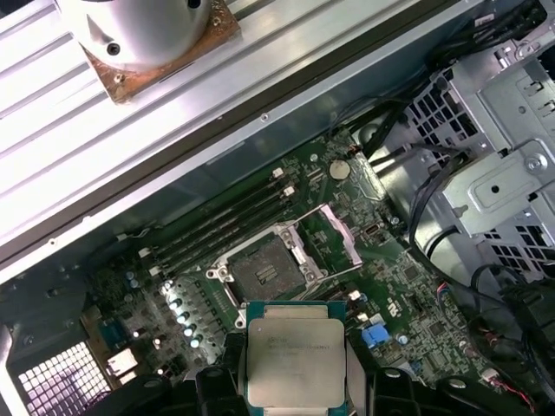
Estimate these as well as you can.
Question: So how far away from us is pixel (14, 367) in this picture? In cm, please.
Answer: 21.8 cm.

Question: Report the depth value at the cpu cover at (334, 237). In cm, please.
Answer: 33.7 cm.

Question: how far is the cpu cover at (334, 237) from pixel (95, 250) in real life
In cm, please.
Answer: 21.2 cm.

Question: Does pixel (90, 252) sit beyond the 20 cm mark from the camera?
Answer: Yes.

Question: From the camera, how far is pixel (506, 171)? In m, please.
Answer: 0.258 m.

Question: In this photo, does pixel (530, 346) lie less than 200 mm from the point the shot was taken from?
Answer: No.

